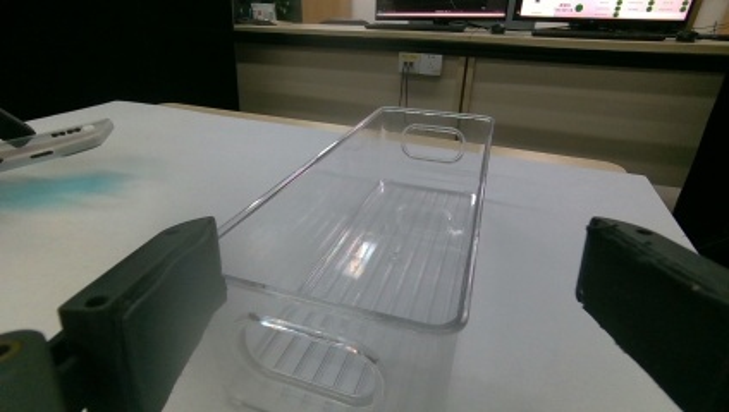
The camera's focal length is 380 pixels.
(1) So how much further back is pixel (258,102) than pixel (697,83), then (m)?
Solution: 0.525
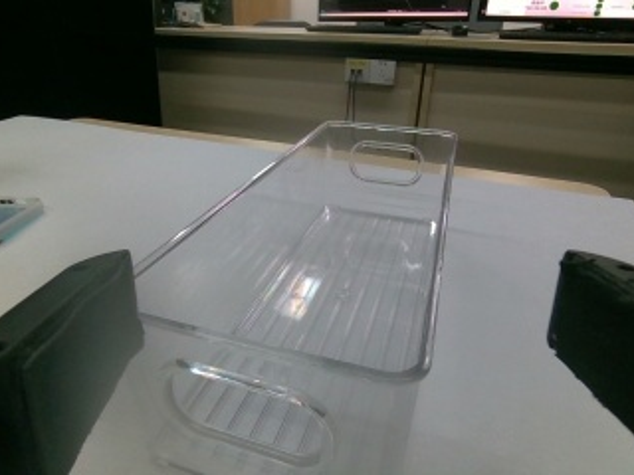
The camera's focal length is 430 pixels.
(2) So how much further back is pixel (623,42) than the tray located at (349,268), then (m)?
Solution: 1.003
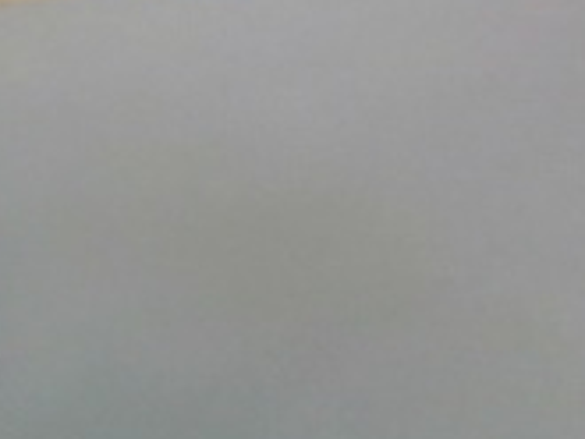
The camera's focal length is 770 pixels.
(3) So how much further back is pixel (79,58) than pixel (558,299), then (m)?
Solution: 0.115
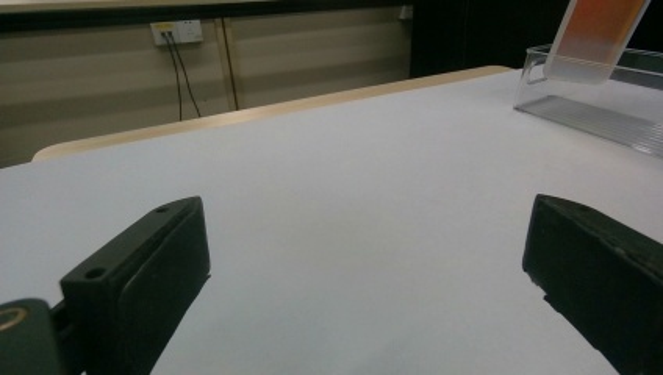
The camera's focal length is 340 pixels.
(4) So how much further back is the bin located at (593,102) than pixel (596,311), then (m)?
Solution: 0.289
